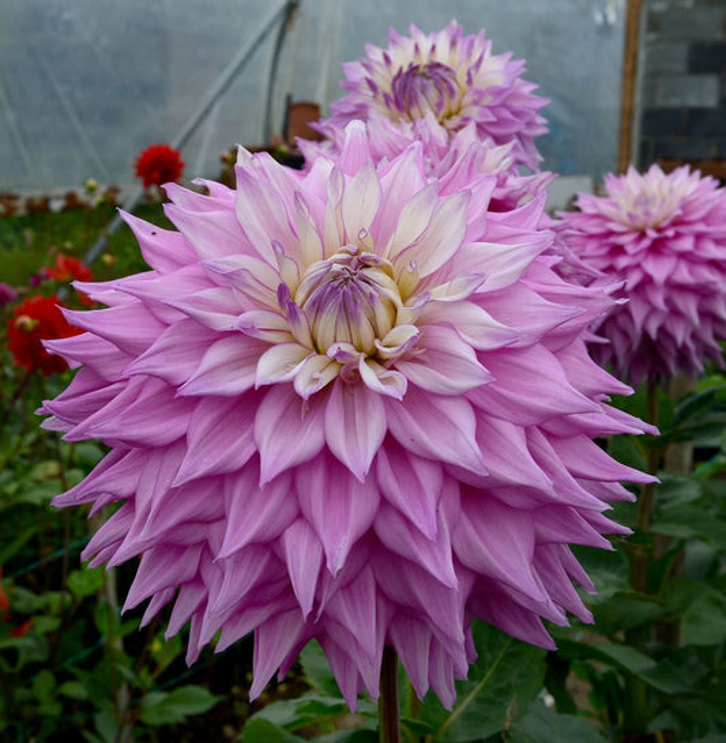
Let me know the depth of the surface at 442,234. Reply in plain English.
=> Along the camera's viewing axis, the surface at 442,234 is 0.462m out.
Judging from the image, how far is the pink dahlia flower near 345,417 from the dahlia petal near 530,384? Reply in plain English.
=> The dahlia petal near 530,384 lies at a distance from the pink dahlia flower near 345,417 of about 0.070m.
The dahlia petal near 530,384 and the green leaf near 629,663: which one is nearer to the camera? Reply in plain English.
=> Depth-wise, of the dahlia petal near 530,384 and the green leaf near 629,663, the nearer is the dahlia petal.
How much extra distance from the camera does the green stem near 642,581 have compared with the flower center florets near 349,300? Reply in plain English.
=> The difference in camera distance, the green stem near 642,581 minus the flower center florets near 349,300, is 0.416m.
